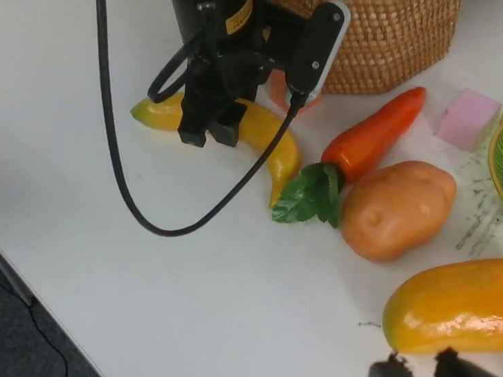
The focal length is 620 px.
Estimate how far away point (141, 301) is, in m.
0.52
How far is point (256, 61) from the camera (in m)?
0.47
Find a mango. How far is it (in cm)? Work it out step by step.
Location: (470, 305)
Endpoints: (468, 261), (472, 352)
Size in the image = √((472 - 468)² + (352 - 261)²) = 91 px
True size ≈ 6.3 cm
Distance = focal length × true size / size in the image = 620 × 6.3 / 91 = 42.9 cm
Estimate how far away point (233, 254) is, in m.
0.53
